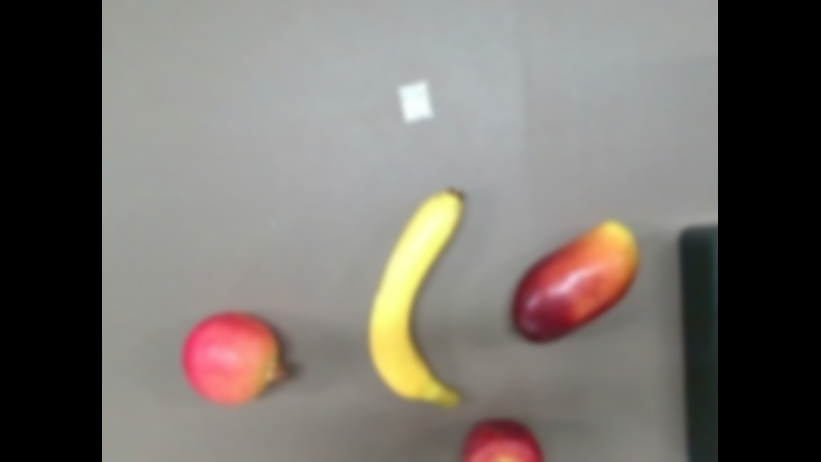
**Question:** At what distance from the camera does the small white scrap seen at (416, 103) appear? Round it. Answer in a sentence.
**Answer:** Looking through the camera, the small white scrap seen at (416, 103) is about 0.56 m away.

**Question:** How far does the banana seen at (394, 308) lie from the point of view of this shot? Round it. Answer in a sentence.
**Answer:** Measured from the camera, the banana seen at (394, 308) is 0.54 m away.

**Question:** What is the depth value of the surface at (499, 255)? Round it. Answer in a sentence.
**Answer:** The surface at (499, 255) lies at roughly 0.56 m from the camera.

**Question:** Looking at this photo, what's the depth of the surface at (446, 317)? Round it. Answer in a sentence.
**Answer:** The camera is separated from the surface at (446, 317) by 0.57 m.

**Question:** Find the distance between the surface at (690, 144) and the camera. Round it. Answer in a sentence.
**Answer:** The image puts the surface at (690, 144) at a depth of 0.55 m.

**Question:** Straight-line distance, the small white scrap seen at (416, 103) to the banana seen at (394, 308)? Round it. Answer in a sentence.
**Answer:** The small white scrap seen at (416, 103) and the banana seen at (394, 308) are 0.17 m apart.

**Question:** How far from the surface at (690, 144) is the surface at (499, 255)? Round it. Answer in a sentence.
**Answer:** From the surface at (499, 255) to the surface at (690, 144) it is 0.18 m.

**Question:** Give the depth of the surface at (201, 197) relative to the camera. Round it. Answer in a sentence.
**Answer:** From the viewpoint of this photo, the surface at (201, 197) is 0.58 m away.

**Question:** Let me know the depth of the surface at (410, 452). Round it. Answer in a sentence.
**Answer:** From where the picture was taken, the surface at (410, 452) is about 0.58 m away.

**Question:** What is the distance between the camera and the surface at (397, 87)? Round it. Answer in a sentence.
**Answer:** The camera sees the surface at (397, 87) at a depth of 0.56 m.

